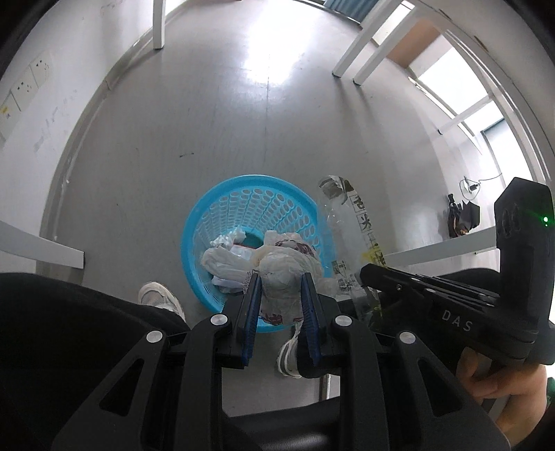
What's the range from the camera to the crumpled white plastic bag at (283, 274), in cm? 11.8 cm
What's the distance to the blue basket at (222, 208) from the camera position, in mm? 406 mm
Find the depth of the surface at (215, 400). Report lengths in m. 0.044 m
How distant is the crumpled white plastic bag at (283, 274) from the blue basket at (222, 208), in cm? 31.7 cm
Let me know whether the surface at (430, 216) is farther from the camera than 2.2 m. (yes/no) no
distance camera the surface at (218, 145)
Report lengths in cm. 63.0 cm
